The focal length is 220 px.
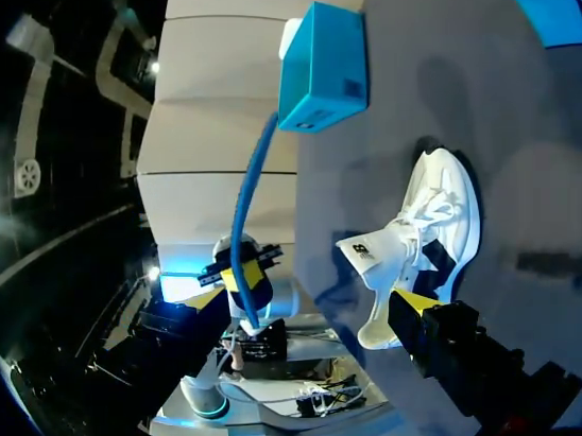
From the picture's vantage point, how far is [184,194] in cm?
167.4

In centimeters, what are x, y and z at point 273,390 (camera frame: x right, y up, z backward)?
(-28.5, -227.5, -229.0)

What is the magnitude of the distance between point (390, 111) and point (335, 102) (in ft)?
0.415

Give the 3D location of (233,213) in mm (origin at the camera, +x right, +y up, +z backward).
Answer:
(-498, 35, -1879)

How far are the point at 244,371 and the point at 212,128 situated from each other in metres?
2.940

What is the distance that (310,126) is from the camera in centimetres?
67.4

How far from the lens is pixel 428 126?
0.281 m

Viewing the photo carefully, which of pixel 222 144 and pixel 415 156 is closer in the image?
pixel 415 156

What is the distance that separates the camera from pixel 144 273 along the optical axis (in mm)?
5523

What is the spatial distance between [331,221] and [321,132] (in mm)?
310

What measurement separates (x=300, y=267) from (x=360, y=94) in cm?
78.1

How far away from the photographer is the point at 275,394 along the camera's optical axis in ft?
7.284

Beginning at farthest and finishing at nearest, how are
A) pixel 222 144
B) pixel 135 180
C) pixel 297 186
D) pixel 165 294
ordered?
pixel 135 180
pixel 165 294
pixel 222 144
pixel 297 186

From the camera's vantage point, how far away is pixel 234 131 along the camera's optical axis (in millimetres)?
1694

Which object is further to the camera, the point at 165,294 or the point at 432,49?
the point at 165,294

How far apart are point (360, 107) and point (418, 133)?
18.8 cm

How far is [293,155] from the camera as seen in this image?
178.9 centimetres

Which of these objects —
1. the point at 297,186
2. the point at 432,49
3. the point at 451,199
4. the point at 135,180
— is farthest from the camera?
the point at 135,180

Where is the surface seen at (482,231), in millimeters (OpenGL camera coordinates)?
(236, -20, -202)

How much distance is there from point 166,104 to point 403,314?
219.4cm

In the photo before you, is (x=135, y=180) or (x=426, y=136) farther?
(x=135, y=180)

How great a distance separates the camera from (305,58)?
0.664 metres

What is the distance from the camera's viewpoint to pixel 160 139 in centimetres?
153.9
